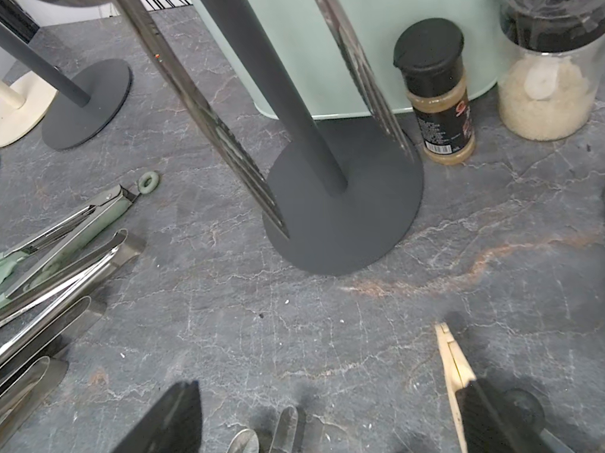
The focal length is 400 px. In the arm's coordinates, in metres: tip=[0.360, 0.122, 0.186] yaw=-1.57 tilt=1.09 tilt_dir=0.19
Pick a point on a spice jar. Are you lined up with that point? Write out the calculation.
Spice jar: pixel (431, 45)
Spot straight below the gripper: (430, 437)
Error right in the image ≈ 0.037 m
Error up in the image ≈ 0.178 m
Image right, in the arm's axes = (cos(yaw), sin(yaw)) = (cos(-1.57), sin(-1.57)) = (0.001, -1.000)
Image up, in the arm's axes = (-sin(yaw), cos(yaw)) = (1.000, 0.001)
Move = error right × image right + error up × image up = 0.037 × (0.001, -1.000) + 0.178 × (1.000, 0.001) = (0.178, -0.037) m
Target = tip + move = (0.360, 0.122) + (0.178, -0.037) = (0.538, 0.085) m
Distance to move = √(0.178² + (-0.037)²) = 0.182 m
Lined up (within 0.02 m)? 0.182 ≥ 0.02, so no
